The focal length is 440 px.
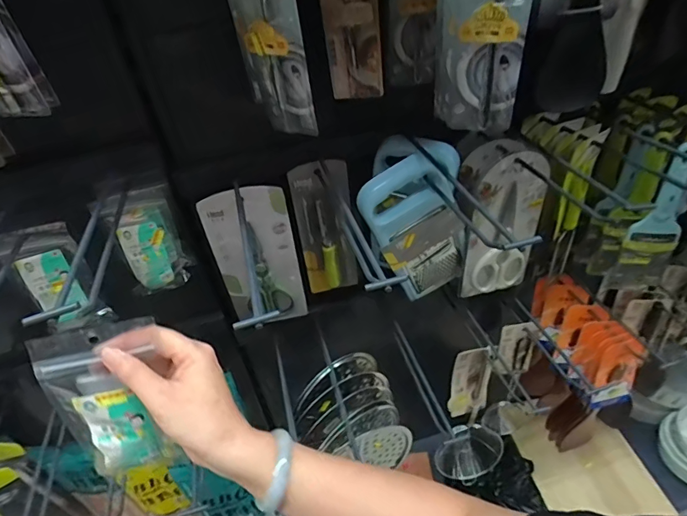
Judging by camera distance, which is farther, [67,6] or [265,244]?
[265,244]

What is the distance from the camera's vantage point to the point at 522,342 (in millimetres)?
867

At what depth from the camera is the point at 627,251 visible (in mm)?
749

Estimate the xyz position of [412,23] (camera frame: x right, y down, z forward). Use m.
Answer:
(0.083, -0.283, 0.533)

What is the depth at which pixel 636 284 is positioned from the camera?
79.9 cm

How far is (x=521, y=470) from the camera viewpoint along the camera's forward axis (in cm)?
131.9

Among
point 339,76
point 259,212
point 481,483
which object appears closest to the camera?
point 339,76

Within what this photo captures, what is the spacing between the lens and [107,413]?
0.353 meters

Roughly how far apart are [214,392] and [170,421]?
0.036 metres

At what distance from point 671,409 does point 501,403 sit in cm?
81.5

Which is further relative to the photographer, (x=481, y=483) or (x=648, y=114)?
(x=481, y=483)

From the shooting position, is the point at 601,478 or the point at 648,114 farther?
the point at 601,478

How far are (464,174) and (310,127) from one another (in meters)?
0.290

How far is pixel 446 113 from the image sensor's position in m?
0.472

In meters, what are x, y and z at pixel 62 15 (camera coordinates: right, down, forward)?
(-0.318, -0.274, 0.499)

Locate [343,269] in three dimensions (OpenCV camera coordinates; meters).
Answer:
(0.000, 0.021, 0.786)

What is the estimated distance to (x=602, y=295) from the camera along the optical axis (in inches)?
34.53

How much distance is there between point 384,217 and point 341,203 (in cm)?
11.0

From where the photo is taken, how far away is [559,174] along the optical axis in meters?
0.626

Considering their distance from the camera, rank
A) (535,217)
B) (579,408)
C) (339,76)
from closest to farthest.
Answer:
(339,76) < (535,217) < (579,408)

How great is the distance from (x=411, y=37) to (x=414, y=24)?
0.053ft

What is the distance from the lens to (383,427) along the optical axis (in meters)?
0.734

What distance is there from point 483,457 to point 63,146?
1.068m
